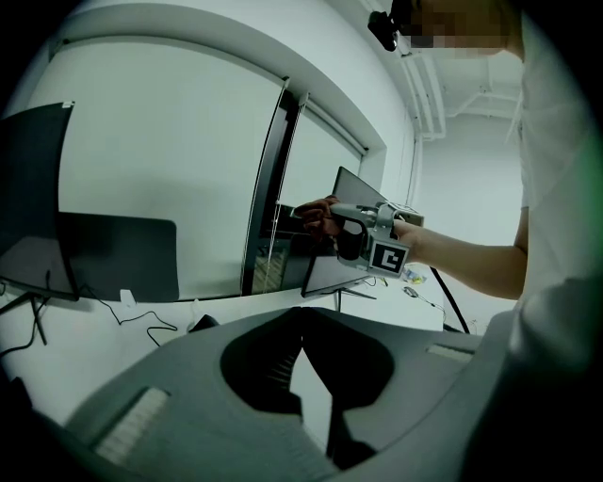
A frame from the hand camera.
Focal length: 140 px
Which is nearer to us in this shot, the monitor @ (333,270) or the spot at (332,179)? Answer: the monitor @ (333,270)
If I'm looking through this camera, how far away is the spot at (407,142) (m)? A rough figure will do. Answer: approximately 1.31 m
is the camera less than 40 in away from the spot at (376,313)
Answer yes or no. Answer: yes
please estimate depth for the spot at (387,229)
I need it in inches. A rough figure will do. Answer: approximately 8 in
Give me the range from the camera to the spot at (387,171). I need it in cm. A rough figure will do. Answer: approximately 103 cm
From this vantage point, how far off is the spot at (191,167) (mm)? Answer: approximately 410 mm
